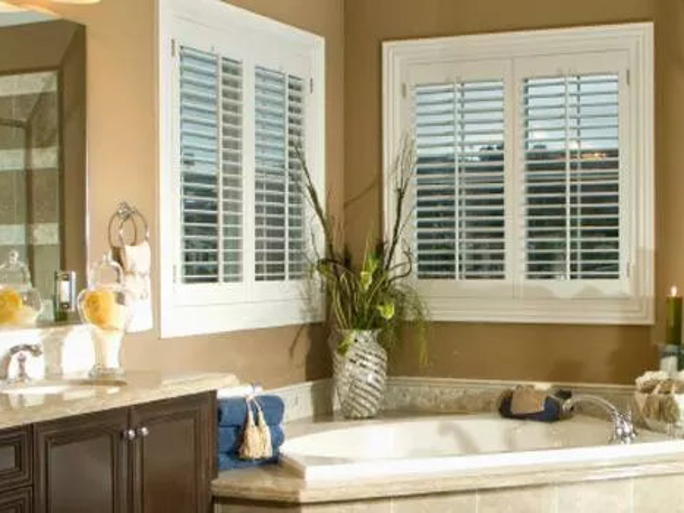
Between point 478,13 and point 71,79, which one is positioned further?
point 478,13

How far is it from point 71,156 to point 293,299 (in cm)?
156

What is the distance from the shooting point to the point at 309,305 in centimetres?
563

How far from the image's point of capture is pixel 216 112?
16.1 ft

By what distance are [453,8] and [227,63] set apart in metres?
1.18

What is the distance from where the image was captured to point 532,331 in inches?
223

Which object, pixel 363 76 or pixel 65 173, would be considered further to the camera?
pixel 363 76

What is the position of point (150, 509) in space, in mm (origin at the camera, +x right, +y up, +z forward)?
(-499, -657, 3787)

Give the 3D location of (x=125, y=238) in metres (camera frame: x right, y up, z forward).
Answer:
(-0.66, 0.06, 4.43)

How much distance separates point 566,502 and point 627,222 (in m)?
1.45

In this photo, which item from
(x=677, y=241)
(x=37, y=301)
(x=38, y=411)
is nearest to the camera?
(x=38, y=411)

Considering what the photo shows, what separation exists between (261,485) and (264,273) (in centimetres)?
130

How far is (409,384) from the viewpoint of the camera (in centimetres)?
581

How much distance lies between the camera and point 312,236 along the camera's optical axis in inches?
222

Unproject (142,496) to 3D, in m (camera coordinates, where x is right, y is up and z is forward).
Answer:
(-0.51, -0.62, 3.75)

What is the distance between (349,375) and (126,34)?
1.66 m

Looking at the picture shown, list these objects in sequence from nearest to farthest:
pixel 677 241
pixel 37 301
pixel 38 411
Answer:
pixel 38 411 → pixel 37 301 → pixel 677 241

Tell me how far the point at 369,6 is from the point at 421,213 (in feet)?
2.85

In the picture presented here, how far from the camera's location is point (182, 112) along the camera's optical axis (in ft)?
15.5

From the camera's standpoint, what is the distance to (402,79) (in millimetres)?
5831

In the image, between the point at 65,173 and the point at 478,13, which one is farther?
the point at 478,13

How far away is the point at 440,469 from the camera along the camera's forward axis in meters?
4.30

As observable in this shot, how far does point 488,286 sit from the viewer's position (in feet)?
18.7
